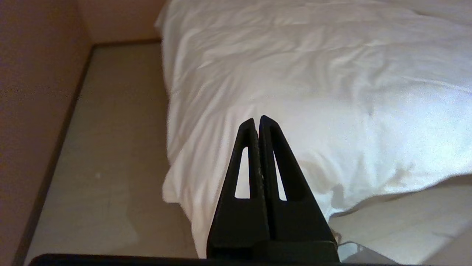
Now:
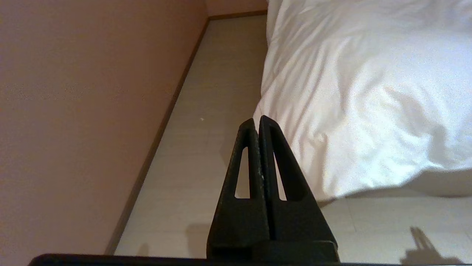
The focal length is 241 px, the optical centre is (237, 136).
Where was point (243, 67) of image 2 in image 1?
[142, 104]
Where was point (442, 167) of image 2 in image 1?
[342, 210]
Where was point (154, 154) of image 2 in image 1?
[32, 237]
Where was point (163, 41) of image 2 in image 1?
[30, 84]
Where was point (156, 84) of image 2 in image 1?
[25, 142]
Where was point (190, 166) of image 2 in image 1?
[89, 242]
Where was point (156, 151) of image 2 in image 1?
[35, 231]
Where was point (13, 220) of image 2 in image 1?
out of view
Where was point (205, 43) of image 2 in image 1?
[92, 76]
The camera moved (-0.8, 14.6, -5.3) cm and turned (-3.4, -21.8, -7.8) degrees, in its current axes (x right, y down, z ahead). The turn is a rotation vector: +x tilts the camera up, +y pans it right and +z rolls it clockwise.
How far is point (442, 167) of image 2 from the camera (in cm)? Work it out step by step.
Same point in image 1: (342, 210)
Lens distortion: small
Without the rotation = (342, 210) rotated by (3.4, 21.8, 7.8) degrees = (461, 238)
Disparity in y = 238 - 167 = 71 px
Pixels from centre = 238 - 136 = 102 px
Depth = (focal length * move down - pixels from centre * move ahead) / disparity = (241 * 14.6 - 102 * (-5.3)) / 71 = (3518.6 - (-540.6)) / 71 = 4059.2 / 71 = 57.2 cm
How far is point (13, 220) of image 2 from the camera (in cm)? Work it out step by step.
Same point in image 1: out of view, so can't triangulate
Estimated depth ≈ 55.5 cm
